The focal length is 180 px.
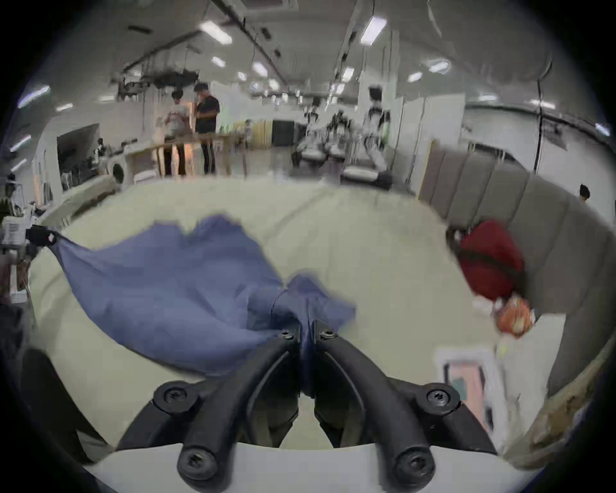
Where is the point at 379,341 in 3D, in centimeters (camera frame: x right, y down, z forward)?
(9.9, 13.0, 21.8)

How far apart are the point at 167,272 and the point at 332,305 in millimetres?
277

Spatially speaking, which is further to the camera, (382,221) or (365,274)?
(382,221)

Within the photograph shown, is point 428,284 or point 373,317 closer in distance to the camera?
point 373,317

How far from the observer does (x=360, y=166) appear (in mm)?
2143

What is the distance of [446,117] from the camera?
5.300 feet

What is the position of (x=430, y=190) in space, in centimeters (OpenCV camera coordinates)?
(64.8, -29.7, 79.3)

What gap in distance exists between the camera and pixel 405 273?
1.103 feet

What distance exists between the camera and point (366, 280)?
315 millimetres

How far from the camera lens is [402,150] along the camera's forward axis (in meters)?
3.031

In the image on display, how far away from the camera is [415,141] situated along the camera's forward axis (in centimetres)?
252.8

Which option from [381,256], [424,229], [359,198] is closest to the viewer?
[381,256]

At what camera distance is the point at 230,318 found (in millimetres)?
216

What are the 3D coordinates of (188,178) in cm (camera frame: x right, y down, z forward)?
(-65.7, -37.4, 82.1)

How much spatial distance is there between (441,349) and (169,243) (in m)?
0.560

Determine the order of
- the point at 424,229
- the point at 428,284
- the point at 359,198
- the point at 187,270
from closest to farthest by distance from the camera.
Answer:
the point at 187,270 < the point at 428,284 < the point at 424,229 < the point at 359,198

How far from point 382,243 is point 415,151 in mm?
3216

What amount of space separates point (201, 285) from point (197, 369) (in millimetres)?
113

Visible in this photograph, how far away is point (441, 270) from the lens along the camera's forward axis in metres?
0.346

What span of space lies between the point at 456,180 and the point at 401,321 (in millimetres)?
709

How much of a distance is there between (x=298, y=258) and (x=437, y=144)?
3.169ft

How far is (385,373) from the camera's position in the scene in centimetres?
17.9
